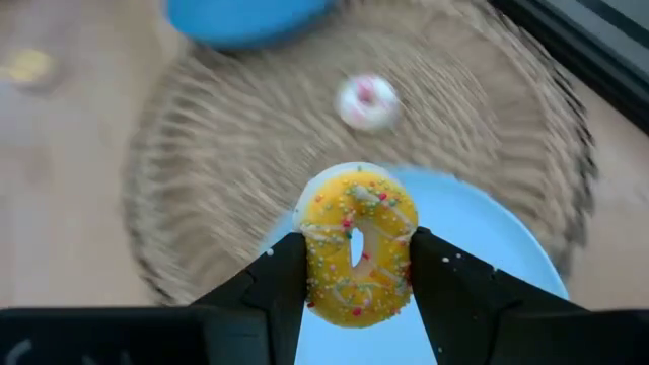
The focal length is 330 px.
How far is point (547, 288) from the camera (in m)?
0.182
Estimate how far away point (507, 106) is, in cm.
25.7
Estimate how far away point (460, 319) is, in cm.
7.2
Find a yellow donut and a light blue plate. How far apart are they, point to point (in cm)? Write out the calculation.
Yellow donut: pixel (355, 198), depth ≈ 9.7 cm
Light blue plate: pixel (462, 216), depth ≈ 21.3 cm
Offset in the image plane ≈ 8.2 cm
Depth offset = 21.3 - 9.7 = 11.6 cm
Straight-line distance = √(offset in the image plane² + depth offset²) = √(8.2² + 11.6²) = 14.2 cm
